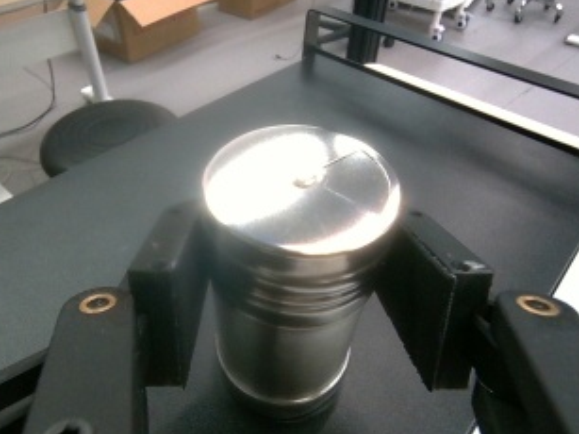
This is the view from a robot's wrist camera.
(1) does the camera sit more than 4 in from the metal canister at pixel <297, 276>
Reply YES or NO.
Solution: NO
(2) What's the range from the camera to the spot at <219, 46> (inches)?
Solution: approximately 87.4 in
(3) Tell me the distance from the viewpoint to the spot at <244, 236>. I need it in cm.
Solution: approximately 6.3 cm
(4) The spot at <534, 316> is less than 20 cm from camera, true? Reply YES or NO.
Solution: YES
